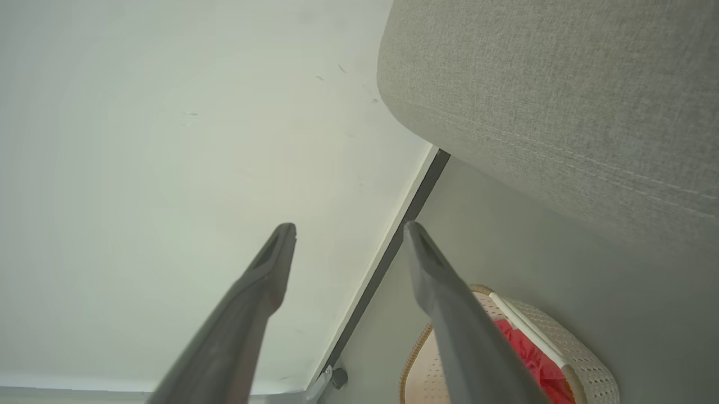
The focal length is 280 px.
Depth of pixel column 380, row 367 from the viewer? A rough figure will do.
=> 805 mm.
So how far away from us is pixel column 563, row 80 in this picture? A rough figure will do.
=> 146 mm.
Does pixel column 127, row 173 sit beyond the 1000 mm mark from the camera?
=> Nope.
